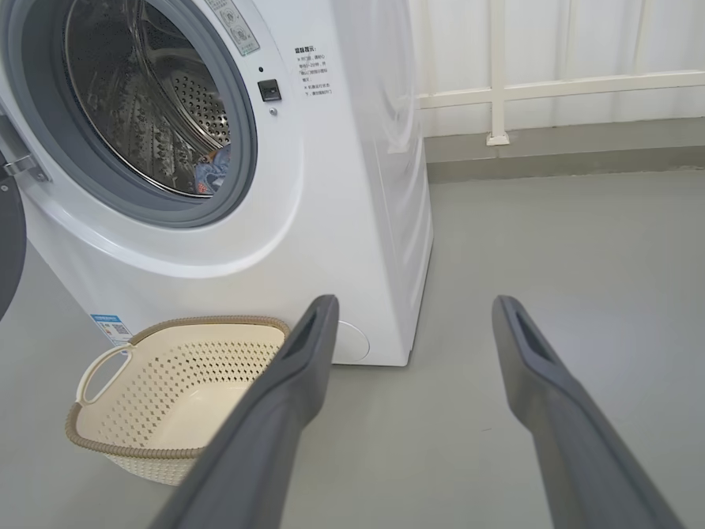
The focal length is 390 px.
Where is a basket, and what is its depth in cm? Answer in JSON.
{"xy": [148, 423], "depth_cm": 57.7}
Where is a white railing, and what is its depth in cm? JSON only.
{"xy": [566, 88], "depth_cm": 106.6}
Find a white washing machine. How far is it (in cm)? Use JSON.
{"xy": [186, 88], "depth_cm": 68.4}
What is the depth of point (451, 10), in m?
1.023
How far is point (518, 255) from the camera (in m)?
0.826
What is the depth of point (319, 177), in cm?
43.1
